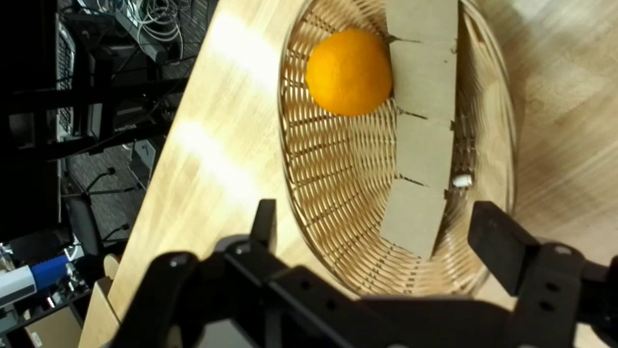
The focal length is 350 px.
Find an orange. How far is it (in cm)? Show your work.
Location: (348, 76)
Edge pixels: (306, 83), (389, 64)
Span in the image = sqrt((389 - 306)^2 + (83 - 64)^2) = 85 px
True span ≈ 5.9 cm
Distance from the camera = focal length * true span / span in the image = 350 * 5.9 / 85 = 24.3 cm
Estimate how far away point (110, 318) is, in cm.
94.5
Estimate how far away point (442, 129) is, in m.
0.245
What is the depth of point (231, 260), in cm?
10.7
